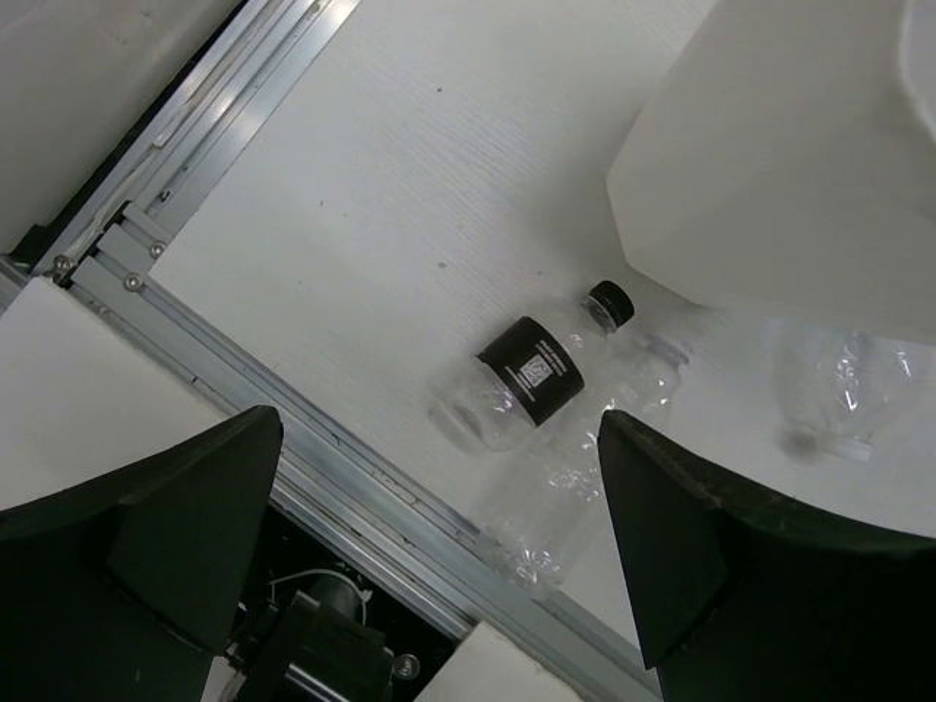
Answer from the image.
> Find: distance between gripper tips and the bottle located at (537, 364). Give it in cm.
Looks like 21.3cm.
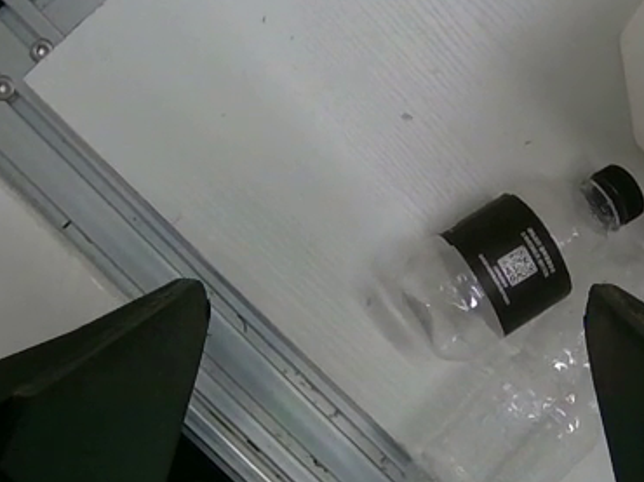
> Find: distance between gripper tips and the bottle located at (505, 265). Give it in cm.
Looks like 18.4cm.
